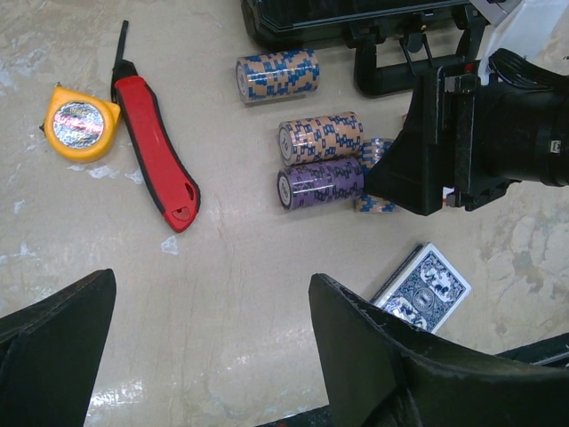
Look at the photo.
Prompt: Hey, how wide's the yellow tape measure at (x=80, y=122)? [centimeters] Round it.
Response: about 6 cm

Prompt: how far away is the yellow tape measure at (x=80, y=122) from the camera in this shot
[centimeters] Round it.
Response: about 32 cm

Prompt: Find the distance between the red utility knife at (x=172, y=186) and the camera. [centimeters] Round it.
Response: about 33 cm

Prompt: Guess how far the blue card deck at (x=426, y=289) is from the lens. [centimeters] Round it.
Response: about 37 cm

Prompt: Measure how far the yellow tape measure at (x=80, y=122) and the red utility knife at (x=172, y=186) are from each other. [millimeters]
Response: about 92 mm

